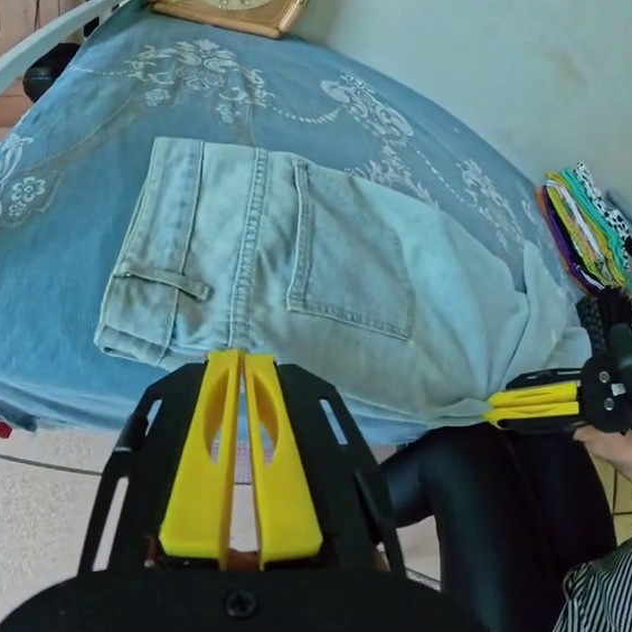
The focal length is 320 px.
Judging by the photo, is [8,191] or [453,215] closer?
[8,191]

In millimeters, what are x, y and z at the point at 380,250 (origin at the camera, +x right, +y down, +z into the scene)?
(120, -120, 575)

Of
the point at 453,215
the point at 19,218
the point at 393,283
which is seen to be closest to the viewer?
the point at 19,218

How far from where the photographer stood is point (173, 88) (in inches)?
22.86

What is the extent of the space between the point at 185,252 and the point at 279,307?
142 mm

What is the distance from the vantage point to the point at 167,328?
322 mm

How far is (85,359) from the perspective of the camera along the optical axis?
1.004 ft

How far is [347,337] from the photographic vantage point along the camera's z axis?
0.455m

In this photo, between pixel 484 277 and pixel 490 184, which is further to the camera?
pixel 490 184

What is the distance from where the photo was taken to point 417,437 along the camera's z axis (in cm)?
61.8

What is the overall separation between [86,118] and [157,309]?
468mm

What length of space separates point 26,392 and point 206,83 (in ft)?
2.545

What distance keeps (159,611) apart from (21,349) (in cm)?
40.1

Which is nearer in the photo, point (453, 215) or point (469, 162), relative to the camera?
point (453, 215)

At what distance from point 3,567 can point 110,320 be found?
1.243 m

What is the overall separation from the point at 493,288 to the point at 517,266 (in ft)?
1.329

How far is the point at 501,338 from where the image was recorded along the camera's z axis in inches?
27.01

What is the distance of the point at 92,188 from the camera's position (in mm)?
386

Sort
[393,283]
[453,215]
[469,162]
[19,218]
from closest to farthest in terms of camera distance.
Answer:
[19,218], [393,283], [453,215], [469,162]

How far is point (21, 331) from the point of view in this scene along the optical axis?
27.0cm

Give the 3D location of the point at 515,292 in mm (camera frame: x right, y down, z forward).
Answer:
(553, -81, 804)

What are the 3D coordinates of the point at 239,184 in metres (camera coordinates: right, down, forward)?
(-0.103, -0.197, 0.440)

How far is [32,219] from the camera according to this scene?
32.2cm
